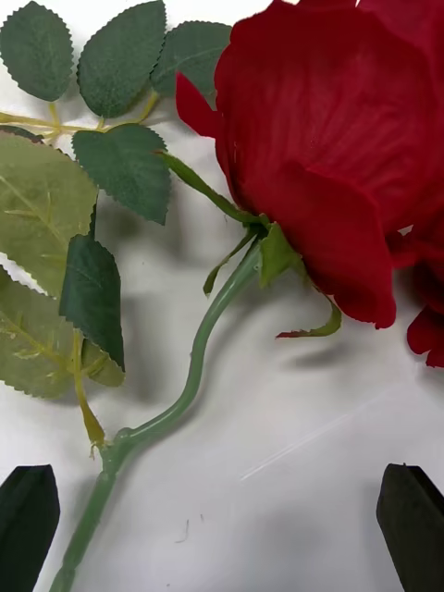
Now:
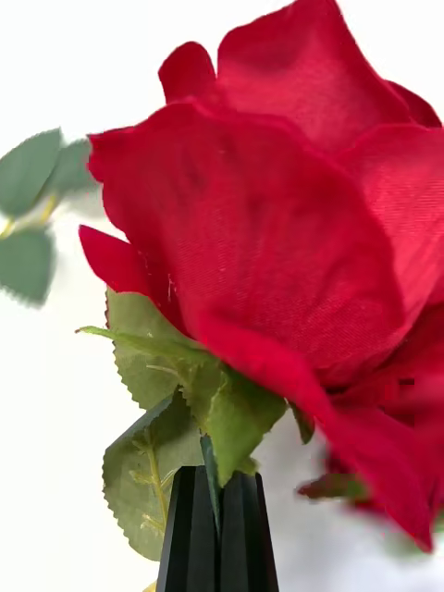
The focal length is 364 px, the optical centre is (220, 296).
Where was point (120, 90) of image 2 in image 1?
out of view
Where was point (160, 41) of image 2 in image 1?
out of view
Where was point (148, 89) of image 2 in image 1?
out of view
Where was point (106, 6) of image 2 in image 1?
out of view
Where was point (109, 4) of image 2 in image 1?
out of view
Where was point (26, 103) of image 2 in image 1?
out of view
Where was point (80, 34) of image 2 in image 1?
out of view
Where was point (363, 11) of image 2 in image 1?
out of view
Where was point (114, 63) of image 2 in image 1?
out of view
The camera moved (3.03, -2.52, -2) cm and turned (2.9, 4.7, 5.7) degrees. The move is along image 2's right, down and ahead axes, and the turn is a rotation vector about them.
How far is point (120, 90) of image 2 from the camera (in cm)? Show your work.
Match in image 1: out of view, so can't triangulate
Estimated depth ≈ 20.5 cm
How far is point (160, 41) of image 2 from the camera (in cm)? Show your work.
Match in image 1: out of view, so can't triangulate
Estimated depth ≈ 21.9 cm
